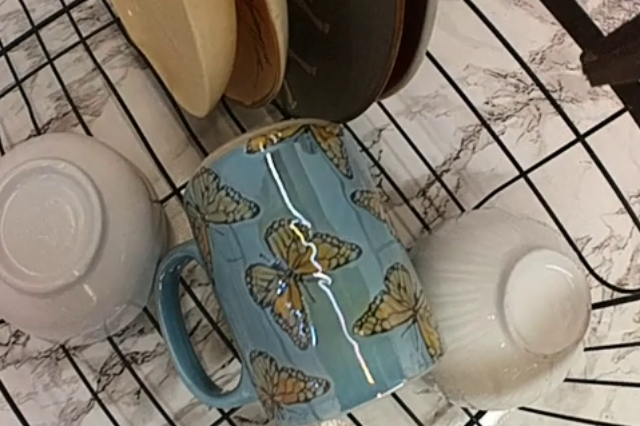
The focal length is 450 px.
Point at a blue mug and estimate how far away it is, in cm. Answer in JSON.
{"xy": [324, 303], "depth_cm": 15.9}
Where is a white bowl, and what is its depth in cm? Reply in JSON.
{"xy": [66, 231], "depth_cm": 16.3}
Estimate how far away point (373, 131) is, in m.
0.297
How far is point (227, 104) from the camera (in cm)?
26.5
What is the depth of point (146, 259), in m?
0.193
